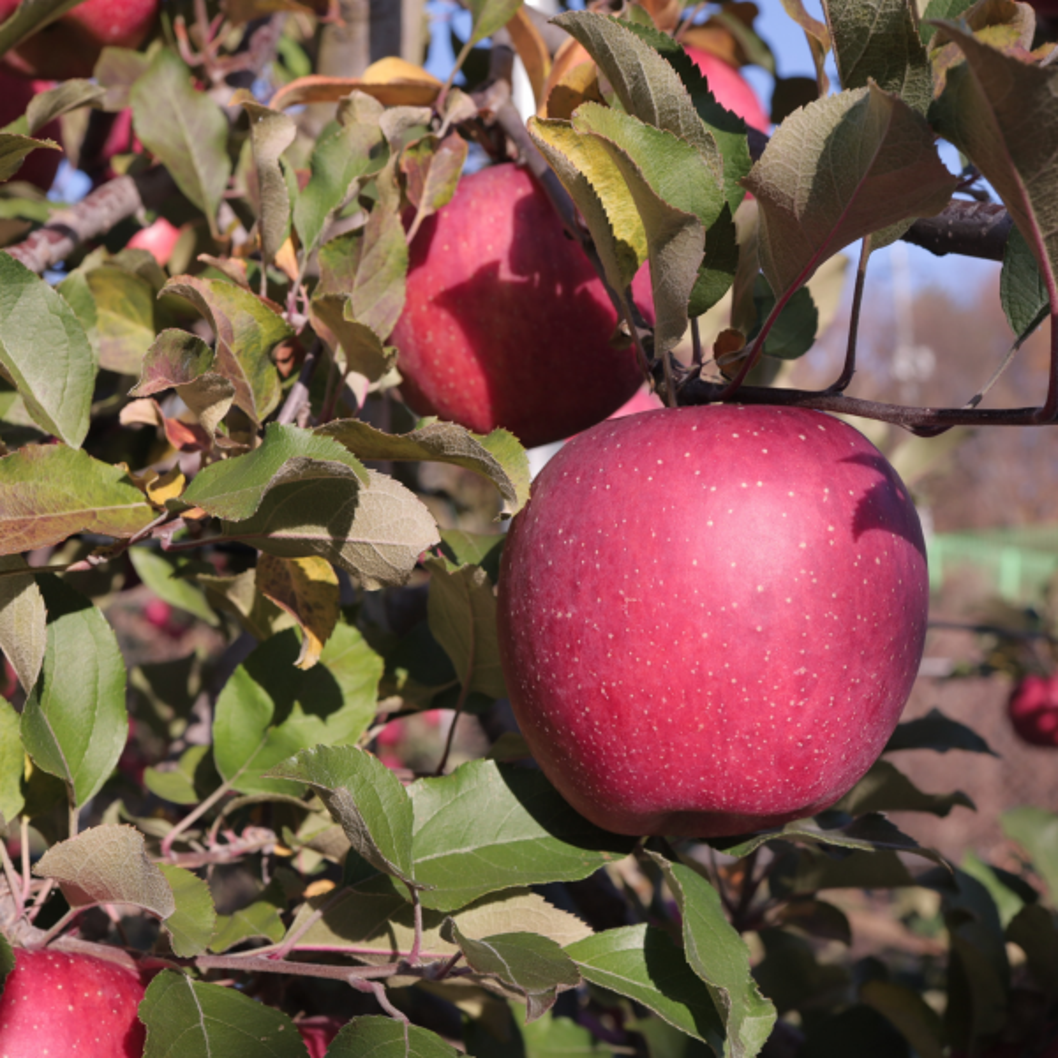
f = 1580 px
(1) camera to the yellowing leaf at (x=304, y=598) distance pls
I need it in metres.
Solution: About 0.351 metres.
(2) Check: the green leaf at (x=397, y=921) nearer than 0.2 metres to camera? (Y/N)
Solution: N.
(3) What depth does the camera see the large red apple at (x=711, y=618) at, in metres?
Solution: About 0.307 metres.
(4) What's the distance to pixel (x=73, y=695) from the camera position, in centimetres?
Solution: About 34.9 centimetres.
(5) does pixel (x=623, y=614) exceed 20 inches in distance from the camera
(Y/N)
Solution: N.
